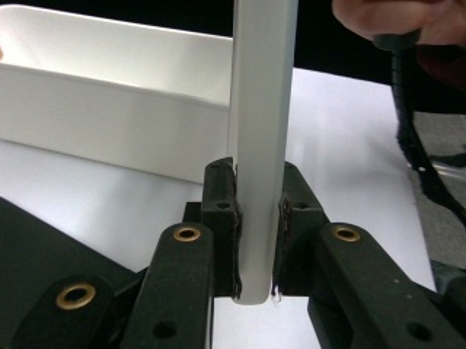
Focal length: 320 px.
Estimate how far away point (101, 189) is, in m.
0.273
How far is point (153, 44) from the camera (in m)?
0.289
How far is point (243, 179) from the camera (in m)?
0.080
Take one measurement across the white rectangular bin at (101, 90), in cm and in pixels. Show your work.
Real size ~ 12.6 cm
Opposite edges: (67, 153), (89, 18)
Apparent size = sqrt((89 - 67)**2 + (153 - 18)**2) = 137 px
